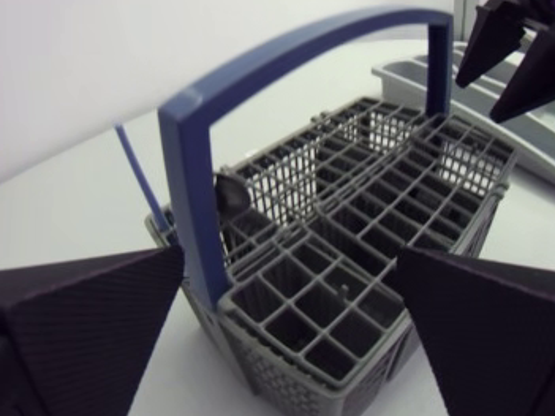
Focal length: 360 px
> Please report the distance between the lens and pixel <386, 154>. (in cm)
Approximately 22.5 cm
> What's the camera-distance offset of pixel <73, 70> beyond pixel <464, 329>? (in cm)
Approximately 42.6 cm
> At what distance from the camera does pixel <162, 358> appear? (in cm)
Approximately 25.8 cm
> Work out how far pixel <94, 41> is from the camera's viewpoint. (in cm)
Approximately 49.7 cm
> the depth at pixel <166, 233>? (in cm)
Approximately 19.4 cm
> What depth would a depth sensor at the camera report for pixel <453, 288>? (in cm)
Approximately 7.8 cm
